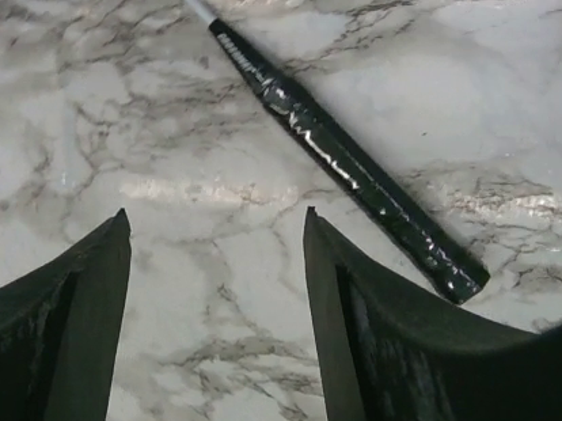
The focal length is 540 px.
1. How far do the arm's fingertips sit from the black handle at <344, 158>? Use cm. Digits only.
15.9
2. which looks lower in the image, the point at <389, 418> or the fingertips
the point at <389, 418>
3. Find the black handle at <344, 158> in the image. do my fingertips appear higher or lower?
lower
